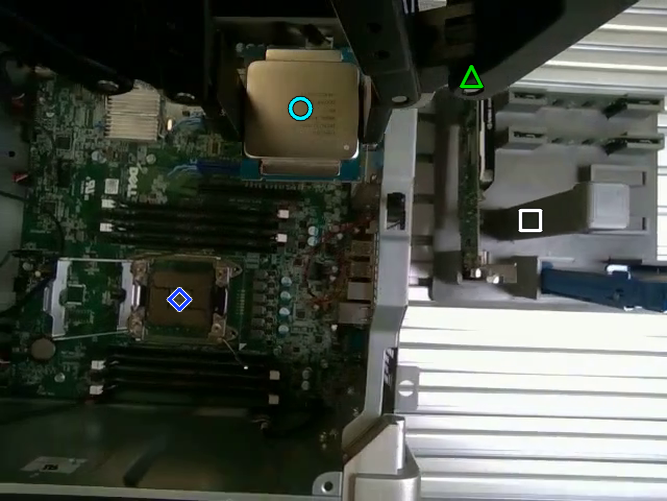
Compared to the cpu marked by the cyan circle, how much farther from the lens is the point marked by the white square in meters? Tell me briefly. 0.194 metres.
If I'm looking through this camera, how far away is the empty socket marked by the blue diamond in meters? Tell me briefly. Around 0.360 metres.
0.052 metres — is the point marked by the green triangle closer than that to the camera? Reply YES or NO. NO
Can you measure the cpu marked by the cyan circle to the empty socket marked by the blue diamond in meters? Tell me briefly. Just about 0.274 metres.
